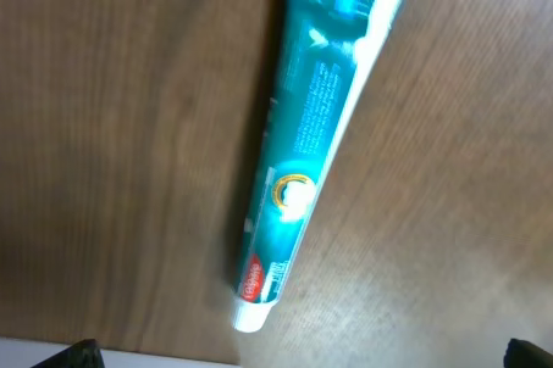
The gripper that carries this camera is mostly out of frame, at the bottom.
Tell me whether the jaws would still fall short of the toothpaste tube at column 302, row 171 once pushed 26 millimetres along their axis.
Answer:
yes
